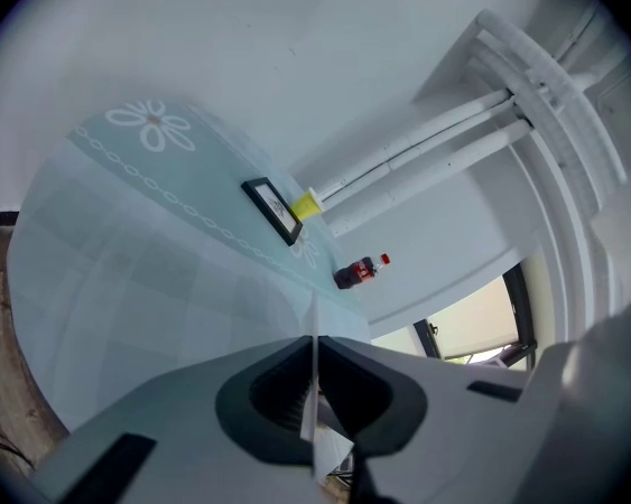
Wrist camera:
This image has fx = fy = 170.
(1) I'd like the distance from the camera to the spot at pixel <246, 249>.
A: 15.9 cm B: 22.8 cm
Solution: B: 22.8 cm
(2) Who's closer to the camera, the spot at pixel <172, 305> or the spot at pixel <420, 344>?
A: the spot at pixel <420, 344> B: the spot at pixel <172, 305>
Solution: B: the spot at pixel <172, 305>
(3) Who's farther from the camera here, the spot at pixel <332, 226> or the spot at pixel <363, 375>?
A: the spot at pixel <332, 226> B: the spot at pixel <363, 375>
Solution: A: the spot at pixel <332, 226>
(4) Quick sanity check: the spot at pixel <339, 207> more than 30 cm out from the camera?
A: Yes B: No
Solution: A: Yes
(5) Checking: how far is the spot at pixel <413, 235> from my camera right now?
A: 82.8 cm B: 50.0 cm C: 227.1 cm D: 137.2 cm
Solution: A: 82.8 cm
